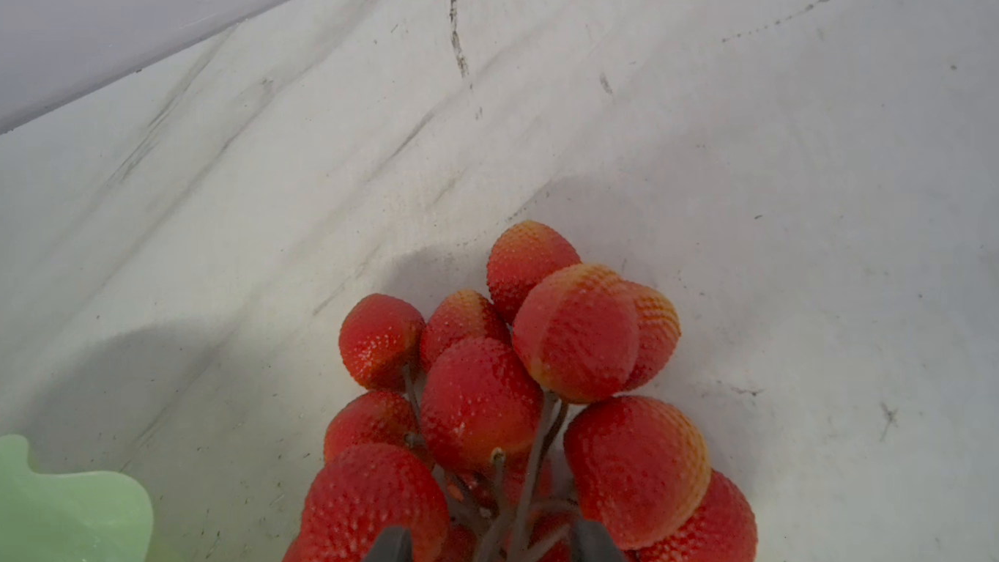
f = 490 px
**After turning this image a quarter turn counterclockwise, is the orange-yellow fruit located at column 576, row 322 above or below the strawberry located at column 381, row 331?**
above

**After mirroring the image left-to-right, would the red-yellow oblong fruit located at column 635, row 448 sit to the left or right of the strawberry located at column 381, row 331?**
left

